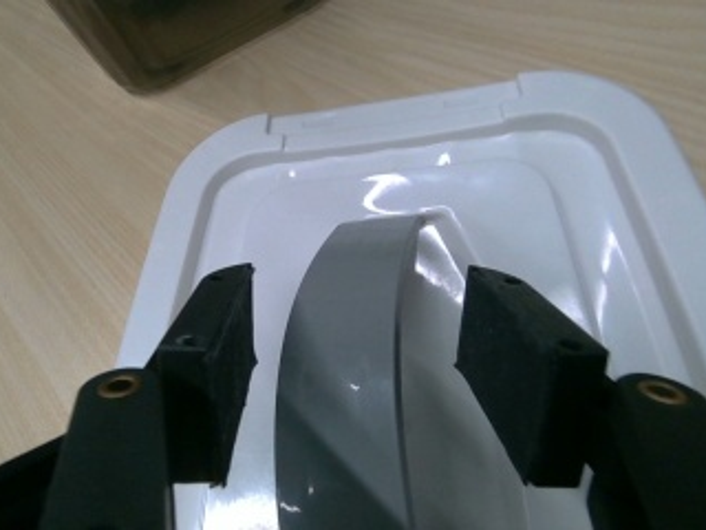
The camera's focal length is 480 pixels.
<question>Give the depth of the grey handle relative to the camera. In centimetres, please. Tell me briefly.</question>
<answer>Its depth is about 9.6 centimetres.</answer>
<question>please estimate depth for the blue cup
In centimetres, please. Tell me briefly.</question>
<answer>This image doesn't seem to have a blue cup in it.</answer>
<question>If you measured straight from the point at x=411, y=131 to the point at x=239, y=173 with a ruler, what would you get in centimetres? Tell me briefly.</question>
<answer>roughly 6.7 centimetres</answer>
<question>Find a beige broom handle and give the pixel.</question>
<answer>I don't see a beige broom handle.</answer>
